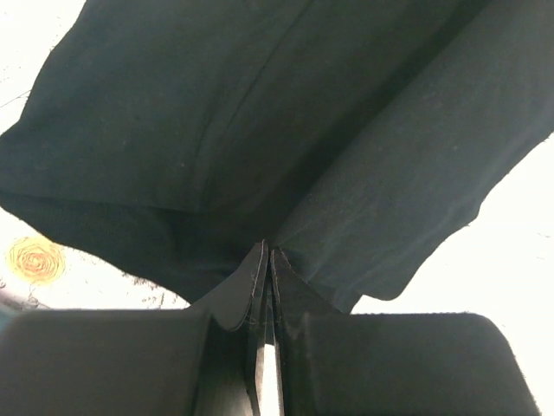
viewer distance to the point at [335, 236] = 0.21m
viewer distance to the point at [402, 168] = 0.20m
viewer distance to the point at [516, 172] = 0.23m
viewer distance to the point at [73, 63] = 0.18m
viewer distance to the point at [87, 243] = 0.22m
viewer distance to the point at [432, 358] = 0.03m
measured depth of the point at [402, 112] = 0.19m
